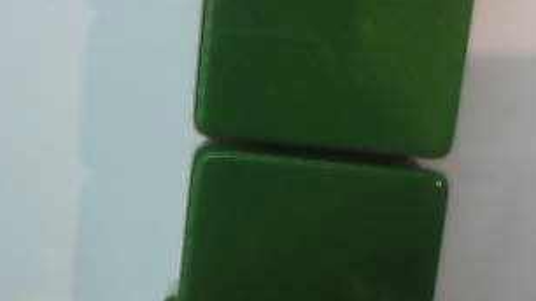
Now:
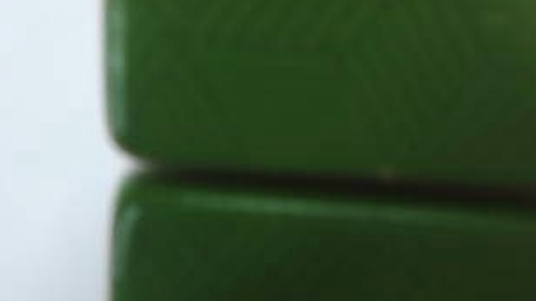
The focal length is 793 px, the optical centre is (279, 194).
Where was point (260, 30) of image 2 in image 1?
[263, 80]
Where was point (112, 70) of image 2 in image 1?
[200, 96]
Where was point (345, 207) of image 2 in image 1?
[299, 160]
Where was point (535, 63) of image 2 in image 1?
[378, 97]
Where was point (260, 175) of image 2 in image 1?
[261, 145]
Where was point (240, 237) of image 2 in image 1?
[252, 172]
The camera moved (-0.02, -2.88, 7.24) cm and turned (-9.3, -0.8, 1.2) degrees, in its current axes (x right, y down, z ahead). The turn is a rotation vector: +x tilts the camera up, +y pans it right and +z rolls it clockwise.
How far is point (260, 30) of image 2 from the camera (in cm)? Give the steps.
Same point in image 1: (263, 80)
Lens distortion: small
With the camera's turn undone = (263, 80) rotated by (9.3, 0.8, -1.2) degrees = (270, -55)
Disparity in y = -55 - 30 = -85 px
Pixels from centre = -55 - 194 = -249 px
Depth = (focal length * move down - pixels from centre * move ahead) / disparity = (793 * (-2.88) - (-249) * 7.24) / (-85) = (-2283.84 - (-1802.76)) / (-85) = -481.08 / (-85) = 5.7 cm
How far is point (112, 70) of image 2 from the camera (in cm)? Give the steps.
Same point in image 1: (200, 96)
Lens distortion: small
With the camera's turn undone = (200, 96) rotated by (9.3, 0.8, -1.2) degrees = (205, -37)
Disparity in y = -37 - 70 = -107 px
Pixels from centre = -37 - 194 = -231 px
Depth = (focal length * move down - pixels from centre * move ahead) / disparity = (793 * (-2.88) - (-231) * 7.24) / (-107) = (-2283.84 - (-1672.44)) / (-107) = -611.4 / (-107) = 5.7 cm
